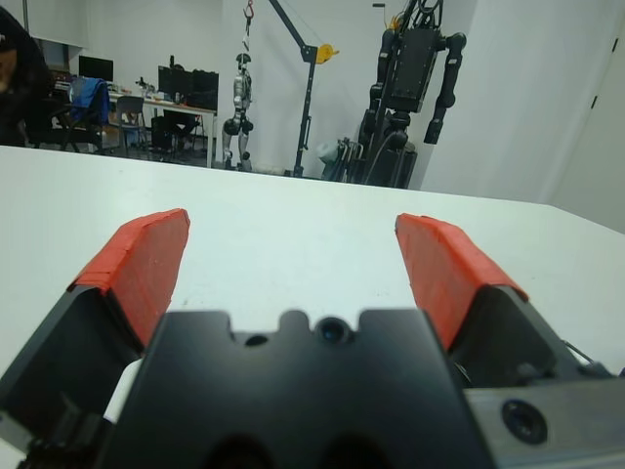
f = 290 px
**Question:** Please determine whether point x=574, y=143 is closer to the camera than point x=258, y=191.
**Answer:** No.

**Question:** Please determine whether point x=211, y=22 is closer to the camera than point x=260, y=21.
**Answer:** No.

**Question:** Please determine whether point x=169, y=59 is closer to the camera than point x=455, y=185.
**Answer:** No.

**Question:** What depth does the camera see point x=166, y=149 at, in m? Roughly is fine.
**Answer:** Roughly 3.1 m.

